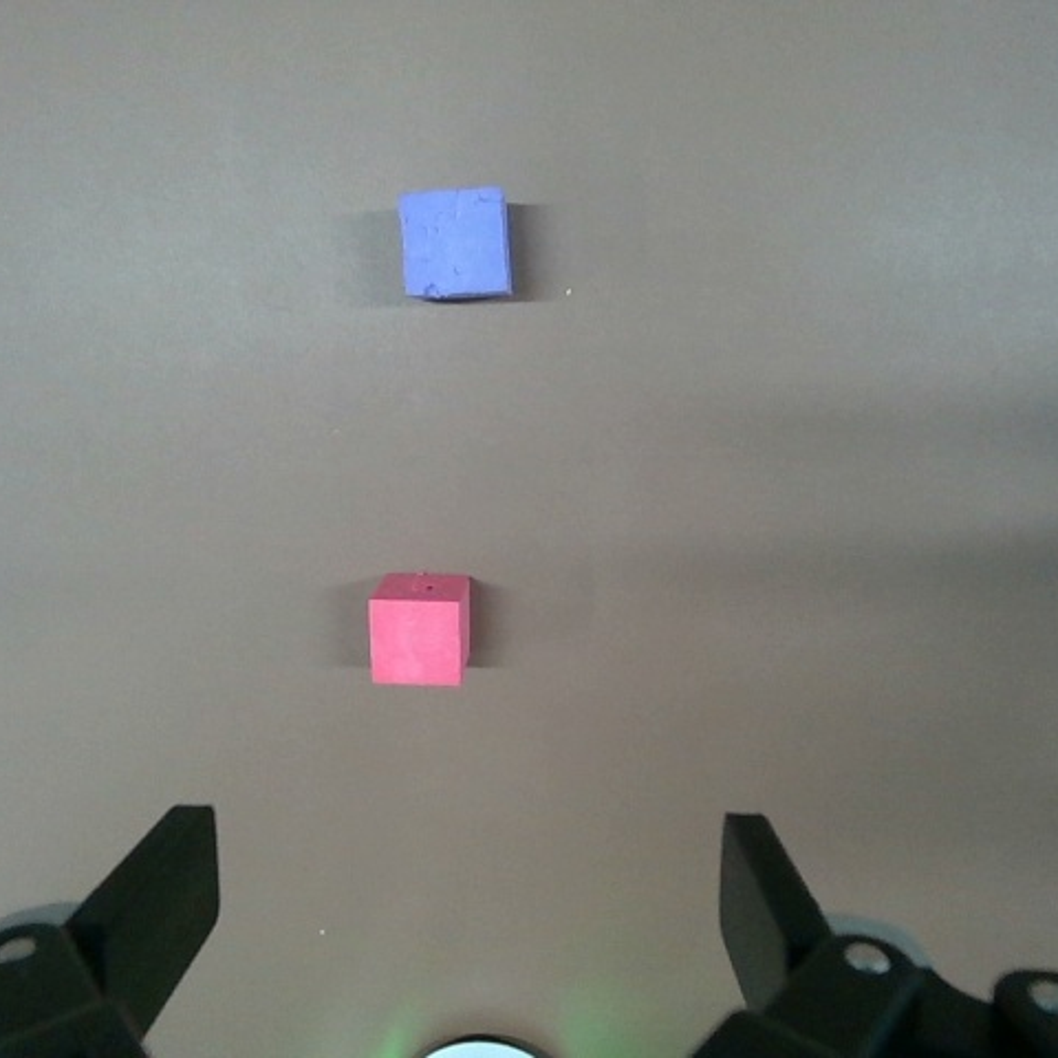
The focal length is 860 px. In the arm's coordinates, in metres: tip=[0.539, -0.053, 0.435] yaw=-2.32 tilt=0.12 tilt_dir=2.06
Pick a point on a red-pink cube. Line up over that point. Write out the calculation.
Red-pink cube: at (417, 607)
Going straight down, the gripper lands at: (534, 502)
Error right in the picture ≈ -0.076 m
Error up in the picture ≈ -0.060 m
Picture right, in the arm's axes = (cos(yaw), sin(yaw)) = (cos(-2.32), sin(-2.32)) = (-0.681, -0.732)
Picture up, in the arm's axes = (-sin(yaw), cos(yaw)) = (0.732, -0.681)
Move = error right × picture right + error up × picture up = -0.076 × (-0.681, -0.732) + (-0.060) × (0.732, -0.681) = (0.008, 0.096) m
Target = tip + move = (0.539, -0.053) + (0.008, 0.096) = (0.547, 0.043) m
Distance to move = √(0.008² + 0.096²) = 0.096 m
Already lined up (within 0.02 m)? 0.096 ≥ 0.02, so no
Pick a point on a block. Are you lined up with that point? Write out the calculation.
Block: at (452, 225)
Going straight down, the gripper lands at: (534, 502)
Error right in the picture ≈ -0.044 m
Error up in the picture ≈ 0.175 m
Picture right, in the arm's axes = (cos(yaw), sin(yaw)) = (cos(-2.32), sin(-2.32)) = (-0.681, -0.732)
Picture up, in the arm's axes = (-sin(yaw), cos(yaw)) = (0.732, -0.681)
Move = error right × picture right + error up × picture up = -0.044 × (-0.681, -0.732) + 0.175 × (0.732, -0.681) = (0.158, -0.087) m
Target = tip + move = (0.539, -0.053) + (0.158, -0.087) = (0.697, -0.140) m
Distance to move = √(0.158² + (-0.087)²) = 0.180 m
Lined up (within 0.02 m)? 0.180 ≥ 0.02, so no
